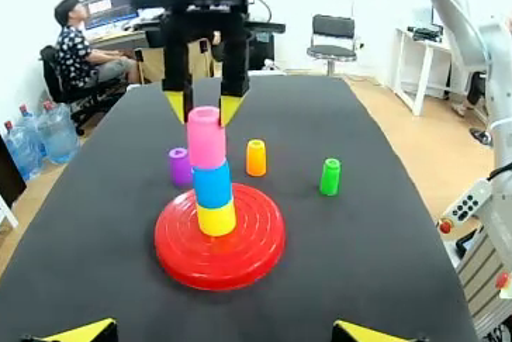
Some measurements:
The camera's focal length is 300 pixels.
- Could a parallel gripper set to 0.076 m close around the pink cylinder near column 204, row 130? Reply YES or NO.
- YES.
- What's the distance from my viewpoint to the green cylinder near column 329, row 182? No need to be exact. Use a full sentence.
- The distance between the lens and the green cylinder near column 329, row 182 is 0.42 m.
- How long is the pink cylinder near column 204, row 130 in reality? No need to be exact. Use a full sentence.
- Measured end to end, the pink cylinder near column 204, row 130 is approximately 0.06 m.
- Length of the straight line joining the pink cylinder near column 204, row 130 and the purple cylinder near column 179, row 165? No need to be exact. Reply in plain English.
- Straight-line distance, the pink cylinder near column 204, row 130 to the purple cylinder near column 179, row 165: 0.20 m.
